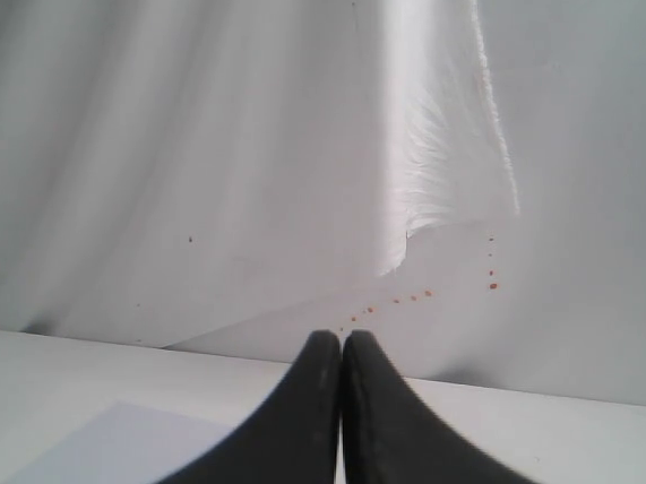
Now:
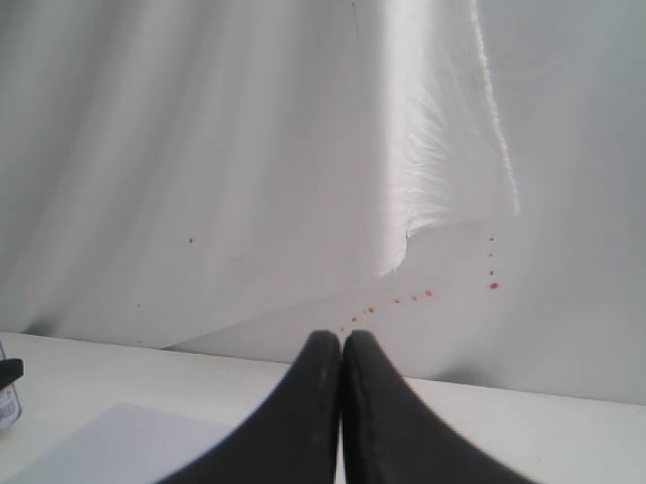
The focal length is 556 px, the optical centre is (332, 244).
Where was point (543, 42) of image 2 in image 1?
[544, 43]
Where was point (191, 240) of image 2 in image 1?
[191, 239]
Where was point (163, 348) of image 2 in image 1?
[162, 348]
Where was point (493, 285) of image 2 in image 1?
[493, 285]
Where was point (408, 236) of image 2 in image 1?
[408, 236]
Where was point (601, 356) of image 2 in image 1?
[600, 357]
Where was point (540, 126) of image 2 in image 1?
[540, 126]
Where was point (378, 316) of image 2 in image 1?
[377, 315]
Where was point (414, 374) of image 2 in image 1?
[414, 374]
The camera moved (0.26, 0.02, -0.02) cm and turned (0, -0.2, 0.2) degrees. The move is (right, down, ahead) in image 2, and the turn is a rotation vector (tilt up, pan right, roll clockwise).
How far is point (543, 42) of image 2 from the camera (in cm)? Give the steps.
Same point in image 1: (544, 43)
Lens distortion: small
Corrected for the turn = (544, 43) rotated by (0, 0.2, -0.2) degrees = (546, 42)
Disparity in x = 546 - 543 = 3 px, too small to triangulate
Estimated depth ≈ 58.7 cm
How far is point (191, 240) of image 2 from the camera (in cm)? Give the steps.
Same point in image 1: (191, 239)
Lens distortion: small
Corrected for the turn = (191, 239) rotated by (0, 0.2, -0.2) degrees = (193, 239)
Disparity in x = 193 - 191 = 2 px, too small to triangulate
Estimated depth ≈ 79.3 cm
